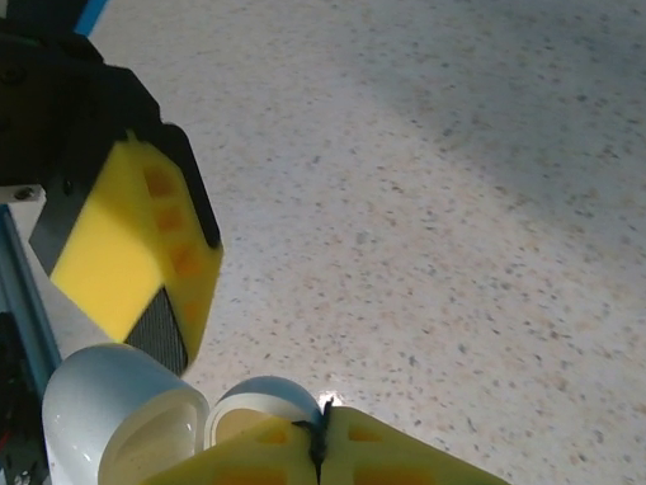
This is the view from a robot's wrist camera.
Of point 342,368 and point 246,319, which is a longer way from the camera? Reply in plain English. Point 246,319 is the farther one.
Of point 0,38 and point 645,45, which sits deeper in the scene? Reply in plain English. point 645,45
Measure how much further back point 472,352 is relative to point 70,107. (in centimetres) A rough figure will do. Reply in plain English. It's 10 cm deeper.
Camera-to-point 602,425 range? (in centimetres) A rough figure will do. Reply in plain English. 19 cm.
